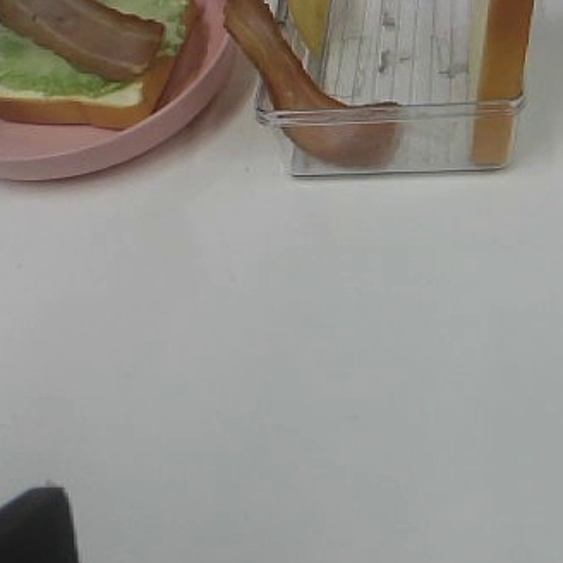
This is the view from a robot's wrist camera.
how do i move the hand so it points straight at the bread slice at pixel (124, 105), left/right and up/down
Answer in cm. Move the gripper 13.2 centimeters left and 0.9 centimeters up.
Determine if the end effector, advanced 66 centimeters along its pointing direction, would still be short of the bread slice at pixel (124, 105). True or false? false
